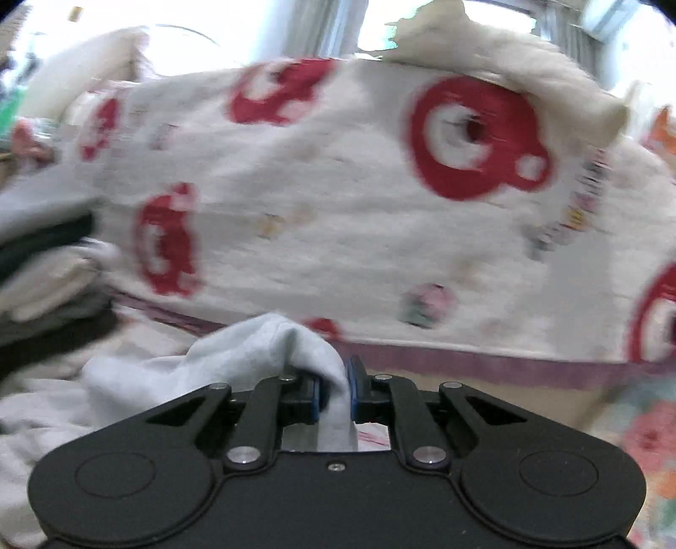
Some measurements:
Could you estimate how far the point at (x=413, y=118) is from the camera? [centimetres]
40.2 cm, roughly.
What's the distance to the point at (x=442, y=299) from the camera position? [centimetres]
It's about 44.0 cm away.
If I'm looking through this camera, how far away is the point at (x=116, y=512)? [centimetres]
Around 3.3 cm.
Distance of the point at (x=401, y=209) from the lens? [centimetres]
Roughly 42.9 cm.
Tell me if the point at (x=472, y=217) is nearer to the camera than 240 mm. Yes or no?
No
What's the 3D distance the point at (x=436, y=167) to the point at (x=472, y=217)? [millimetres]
Around 87 mm, point to point.
